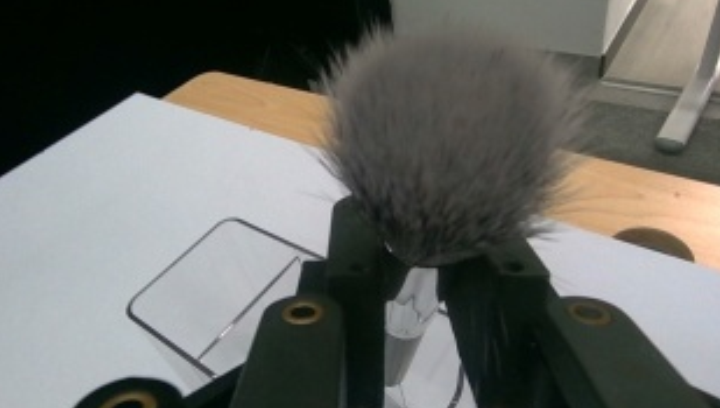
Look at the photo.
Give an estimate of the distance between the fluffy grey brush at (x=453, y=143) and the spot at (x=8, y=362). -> Approximately 0.366 m.
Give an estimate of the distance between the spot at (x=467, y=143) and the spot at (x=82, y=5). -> Approximately 1.096 m.
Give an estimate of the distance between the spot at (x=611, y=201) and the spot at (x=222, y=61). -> Approximately 1.121 m.
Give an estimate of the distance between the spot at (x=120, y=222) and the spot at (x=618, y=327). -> Approximately 0.414 m.
